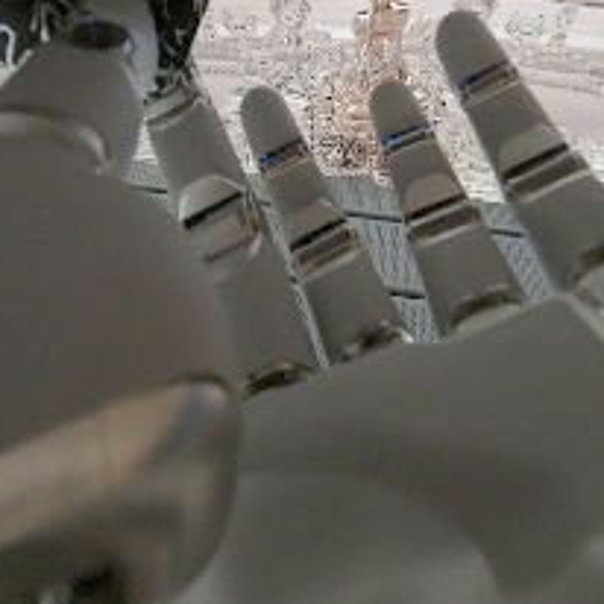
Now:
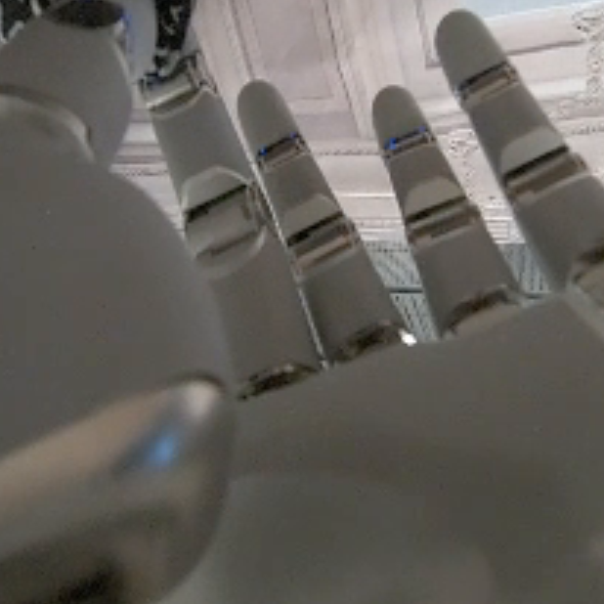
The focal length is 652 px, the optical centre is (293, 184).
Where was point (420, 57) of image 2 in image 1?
out of view
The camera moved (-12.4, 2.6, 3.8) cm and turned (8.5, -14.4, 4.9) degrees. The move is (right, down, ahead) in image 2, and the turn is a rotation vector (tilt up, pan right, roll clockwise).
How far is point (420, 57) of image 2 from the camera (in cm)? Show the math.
In image 1: out of view, so can't triangulate
Estimated depth ≈ 37.6 cm
